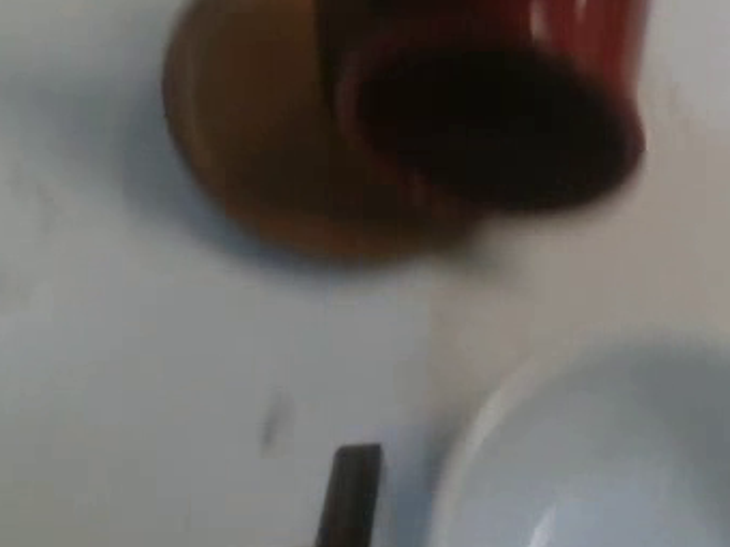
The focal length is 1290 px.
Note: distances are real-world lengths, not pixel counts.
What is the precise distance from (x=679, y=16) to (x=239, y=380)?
0.756ft

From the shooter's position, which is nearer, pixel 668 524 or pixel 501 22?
pixel 501 22

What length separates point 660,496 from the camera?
0.427m

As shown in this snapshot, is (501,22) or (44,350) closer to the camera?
(501,22)

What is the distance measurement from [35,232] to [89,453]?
0.284 feet

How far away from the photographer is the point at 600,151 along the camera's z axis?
353 millimetres

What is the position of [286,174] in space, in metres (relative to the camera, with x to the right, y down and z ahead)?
(-0.028, -0.036, 0.467)

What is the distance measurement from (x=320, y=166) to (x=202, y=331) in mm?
73

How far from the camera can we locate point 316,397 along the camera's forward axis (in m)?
0.457

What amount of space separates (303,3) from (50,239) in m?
0.127

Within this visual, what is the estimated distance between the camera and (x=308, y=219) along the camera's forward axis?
0.463 meters

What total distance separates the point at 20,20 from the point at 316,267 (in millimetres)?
162

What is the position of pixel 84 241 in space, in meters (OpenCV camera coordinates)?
(-0.102, -0.012, 0.480)

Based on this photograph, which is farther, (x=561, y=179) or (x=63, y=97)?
(x=63, y=97)

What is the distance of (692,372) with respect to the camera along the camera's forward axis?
409 millimetres

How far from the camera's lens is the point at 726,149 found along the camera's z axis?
49.4 cm

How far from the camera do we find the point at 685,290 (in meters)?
0.470

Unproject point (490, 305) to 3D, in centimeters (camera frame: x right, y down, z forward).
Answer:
(4.5, 1.2, 46.8)

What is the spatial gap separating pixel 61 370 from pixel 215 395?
5.5 centimetres

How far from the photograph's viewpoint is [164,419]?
1.489ft

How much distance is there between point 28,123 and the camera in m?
0.501
